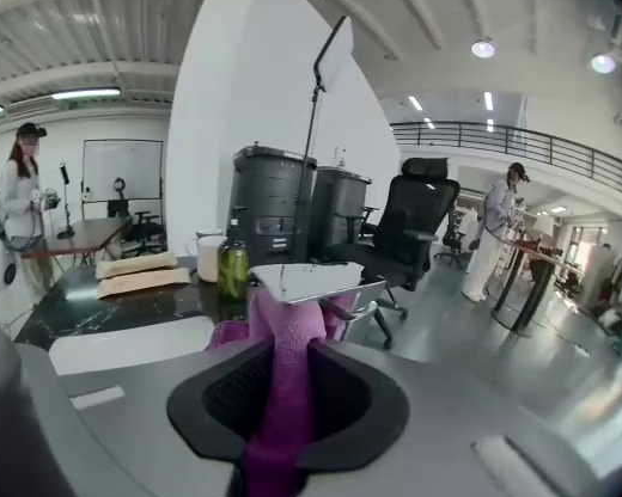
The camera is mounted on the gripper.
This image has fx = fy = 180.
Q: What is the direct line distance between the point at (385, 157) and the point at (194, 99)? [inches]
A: That's roughly 124 in.
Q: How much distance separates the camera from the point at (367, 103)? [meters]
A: The camera is 2.35 m from the point at (367, 103).
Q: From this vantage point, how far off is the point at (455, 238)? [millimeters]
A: I'd say 3076 mm.
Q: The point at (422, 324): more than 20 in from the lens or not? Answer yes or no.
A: yes
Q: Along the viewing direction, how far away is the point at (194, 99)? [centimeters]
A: 57 cm from the camera.
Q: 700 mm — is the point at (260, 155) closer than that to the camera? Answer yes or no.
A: no
